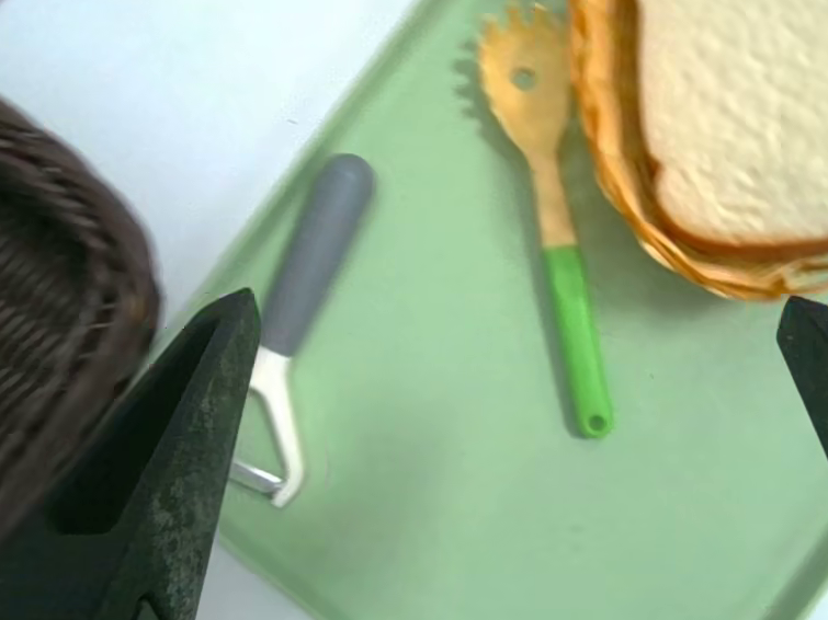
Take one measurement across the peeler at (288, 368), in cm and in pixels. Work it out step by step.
Real size ~ 14.3 cm
Opposite edges: (259, 492), (340, 154)
Apparent size = sqrt((340 - 259)**2 + (492 - 154)**2) = 348 px
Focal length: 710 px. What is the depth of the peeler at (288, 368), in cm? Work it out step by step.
Depth = focal length * real size / apparent size = 710 * 14.3 / 348 = 29.2 cm
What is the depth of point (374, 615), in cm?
28.8
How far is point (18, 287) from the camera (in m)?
0.303
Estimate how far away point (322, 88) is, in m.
0.310
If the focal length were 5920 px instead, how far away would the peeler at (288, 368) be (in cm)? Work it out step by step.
Depth = focal length * real size / apparent size = 5920 * 14.3 / 348 = 243.3 cm
